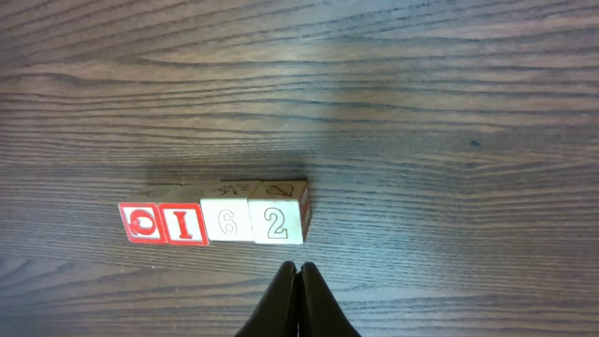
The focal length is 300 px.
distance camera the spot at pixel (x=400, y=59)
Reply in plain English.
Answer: The spot at pixel (x=400, y=59) has a depth from the camera of 16.2 centimeters.
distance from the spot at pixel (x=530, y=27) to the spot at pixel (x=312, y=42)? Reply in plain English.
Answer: From the spot at pixel (x=530, y=27) to the spot at pixel (x=312, y=42) it is 10.7 centimeters.
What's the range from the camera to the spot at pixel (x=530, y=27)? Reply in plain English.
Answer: Measured from the camera, the spot at pixel (x=530, y=27) is 14.5 centimeters away.
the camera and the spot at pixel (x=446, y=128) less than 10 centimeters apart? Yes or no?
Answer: no
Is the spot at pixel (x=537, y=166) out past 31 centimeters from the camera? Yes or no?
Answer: no
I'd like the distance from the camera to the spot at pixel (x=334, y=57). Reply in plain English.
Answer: The spot at pixel (x=334, y=57) has a depth from the camera of 16.8 centimeters.
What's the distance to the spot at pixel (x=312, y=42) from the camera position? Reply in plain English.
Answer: The spot at pixel (x=312, y=42) lies at roughly 16.8 centimeters from the camera.
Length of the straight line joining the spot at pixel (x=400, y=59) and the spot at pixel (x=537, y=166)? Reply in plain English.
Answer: The vector from the spot at pixel (x=400, y=59) to the spot at pixel (x=537, y=166) has a length of 9.6 centimeters.
